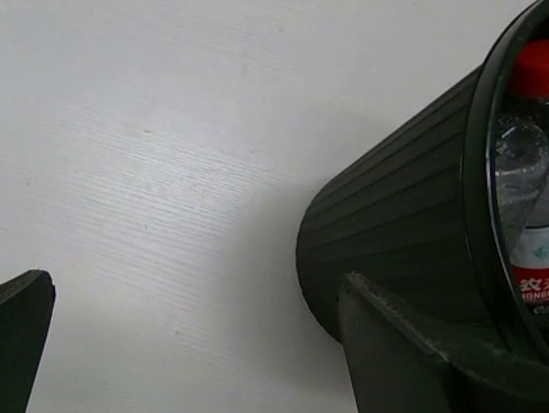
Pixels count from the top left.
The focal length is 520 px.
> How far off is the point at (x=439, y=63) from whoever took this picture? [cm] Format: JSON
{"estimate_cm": 55.9}
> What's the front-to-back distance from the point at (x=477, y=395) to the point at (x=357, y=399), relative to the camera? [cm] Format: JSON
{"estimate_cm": 5.7}
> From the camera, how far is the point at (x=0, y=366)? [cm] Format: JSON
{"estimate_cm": 10.7}
